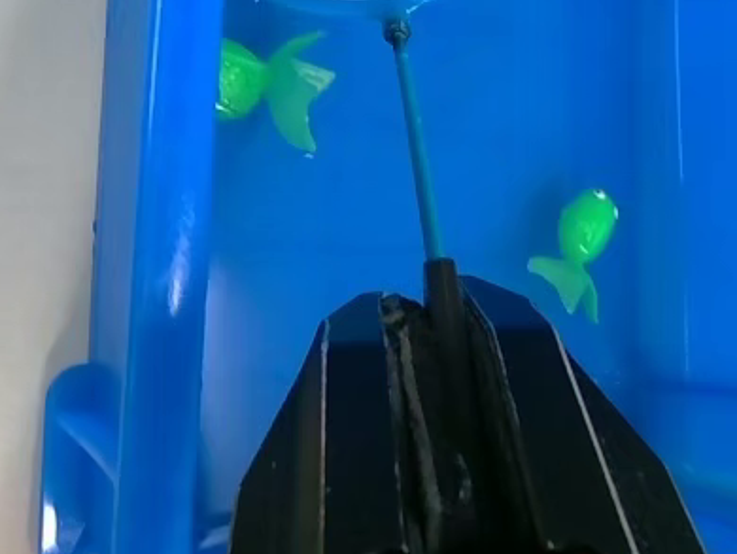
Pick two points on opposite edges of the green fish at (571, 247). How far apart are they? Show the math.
Real size ≈ 3.2 cm
Edge pixels: (561, 298), (582, 192)
Size in pixels = √((582 − 561)² + (298 − 192)²) = 108 px
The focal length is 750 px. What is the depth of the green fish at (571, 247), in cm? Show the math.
Depth = focal length × real size ÷ size in pixels = 750 × 3.2 ÷ 108 = 22.2 cm
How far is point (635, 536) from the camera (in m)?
0.058
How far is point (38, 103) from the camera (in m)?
0.168
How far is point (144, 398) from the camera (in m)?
0.095
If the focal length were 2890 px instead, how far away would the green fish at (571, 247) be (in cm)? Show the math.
Depth = focal length × real size ÷ size in pixels = 2890 × 3.2 ÷ 108 = 85.6 cm
